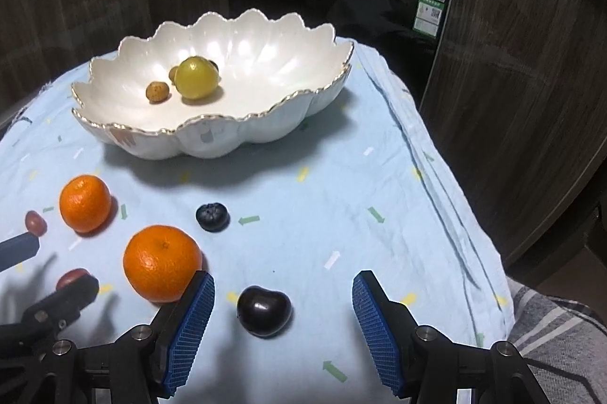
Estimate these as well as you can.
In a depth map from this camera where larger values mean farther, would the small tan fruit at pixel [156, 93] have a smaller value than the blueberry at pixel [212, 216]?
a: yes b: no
b
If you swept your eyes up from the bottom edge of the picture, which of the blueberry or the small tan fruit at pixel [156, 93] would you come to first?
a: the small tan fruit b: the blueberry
b
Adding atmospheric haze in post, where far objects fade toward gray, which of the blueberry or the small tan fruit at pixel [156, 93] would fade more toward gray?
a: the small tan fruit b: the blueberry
a
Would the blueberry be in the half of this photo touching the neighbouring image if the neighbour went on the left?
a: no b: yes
b
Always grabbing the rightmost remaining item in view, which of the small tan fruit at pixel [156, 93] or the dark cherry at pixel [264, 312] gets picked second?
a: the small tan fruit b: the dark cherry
a
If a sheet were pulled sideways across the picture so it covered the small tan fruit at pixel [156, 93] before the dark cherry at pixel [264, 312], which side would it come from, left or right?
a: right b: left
b
